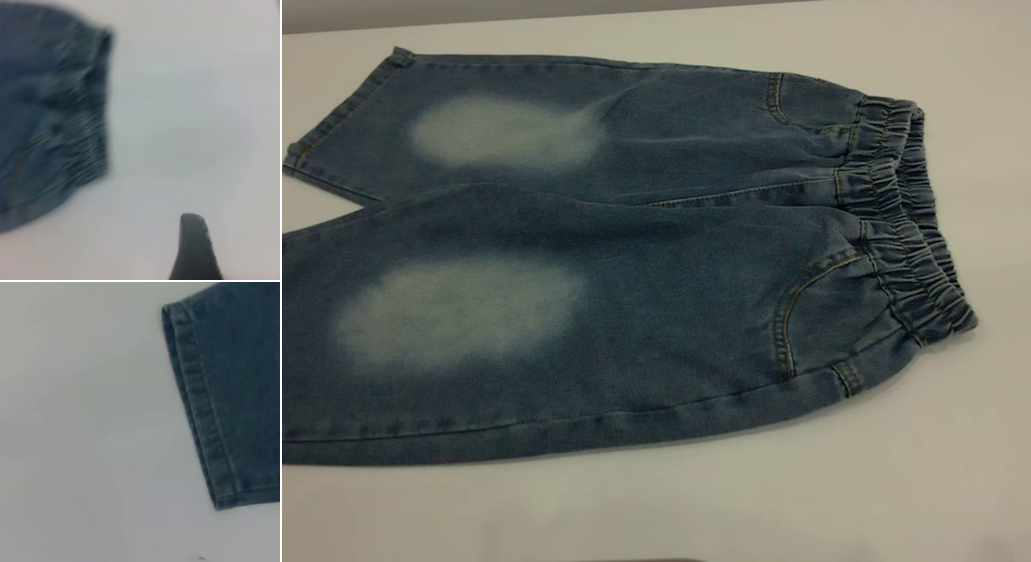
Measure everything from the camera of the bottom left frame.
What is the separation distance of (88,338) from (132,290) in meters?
0.058

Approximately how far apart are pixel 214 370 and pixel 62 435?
0.440ft

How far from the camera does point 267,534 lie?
40.3cm

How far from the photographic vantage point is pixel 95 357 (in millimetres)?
479

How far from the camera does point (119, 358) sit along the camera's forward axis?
47.3cm

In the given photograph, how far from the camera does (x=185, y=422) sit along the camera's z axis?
1.452 ft

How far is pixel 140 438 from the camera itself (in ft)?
1.461

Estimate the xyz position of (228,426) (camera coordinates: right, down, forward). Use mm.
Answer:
(69, 3, 433)

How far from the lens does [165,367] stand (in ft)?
1.515

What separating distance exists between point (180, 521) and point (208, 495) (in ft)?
0.093

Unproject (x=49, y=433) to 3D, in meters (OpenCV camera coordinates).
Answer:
(-0.072, 0.009, 0.463)

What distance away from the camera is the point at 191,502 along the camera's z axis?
0.421 m

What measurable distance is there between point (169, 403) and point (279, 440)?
93mm

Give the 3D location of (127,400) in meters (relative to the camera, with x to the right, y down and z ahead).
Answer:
(-0.011, -0.018, 0.459)

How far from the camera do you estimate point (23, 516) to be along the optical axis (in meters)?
0.443

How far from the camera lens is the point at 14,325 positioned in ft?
1.657

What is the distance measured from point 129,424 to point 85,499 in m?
0.068

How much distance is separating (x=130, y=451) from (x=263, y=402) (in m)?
0.112
